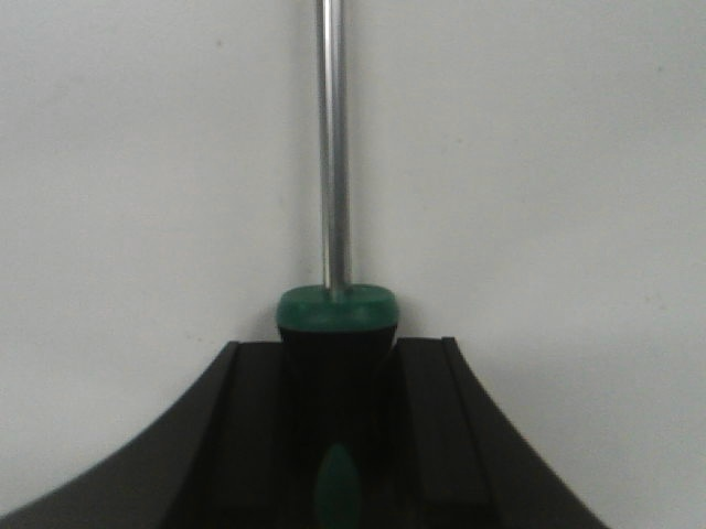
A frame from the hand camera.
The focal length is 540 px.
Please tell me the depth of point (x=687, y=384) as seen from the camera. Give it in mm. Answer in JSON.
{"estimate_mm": 137}

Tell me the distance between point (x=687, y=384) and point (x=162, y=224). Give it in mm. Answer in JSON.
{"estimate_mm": 134}

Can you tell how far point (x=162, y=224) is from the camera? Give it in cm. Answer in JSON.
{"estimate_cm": 12.6}

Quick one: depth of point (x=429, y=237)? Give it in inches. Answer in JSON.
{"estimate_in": 5.1}

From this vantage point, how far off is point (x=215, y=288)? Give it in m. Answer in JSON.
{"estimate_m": 0.128}

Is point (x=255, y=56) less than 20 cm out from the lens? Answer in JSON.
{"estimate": true}

